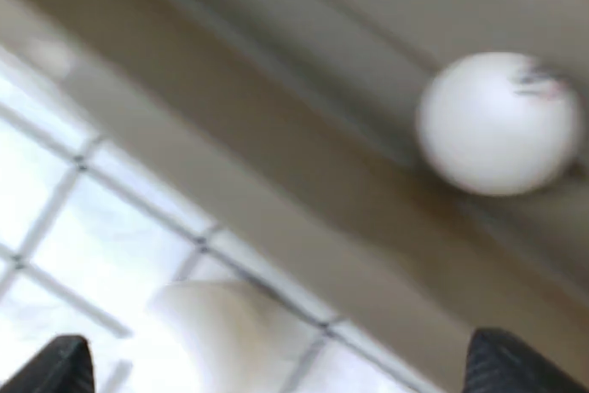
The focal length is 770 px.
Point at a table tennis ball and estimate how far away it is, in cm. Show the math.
Pixel: (500, 109)
Edge pixels: (417, 124), (582, 124)
Size in pixels = 582 - 417 = 165 px
Actual size ≈ 4.5 cm
Depth = focal length * actual size / size in pixels = 770 * 4.5 / 165 = 21.0 cm
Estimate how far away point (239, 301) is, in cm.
25.4
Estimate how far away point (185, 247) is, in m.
0.256
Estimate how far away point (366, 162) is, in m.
0.233
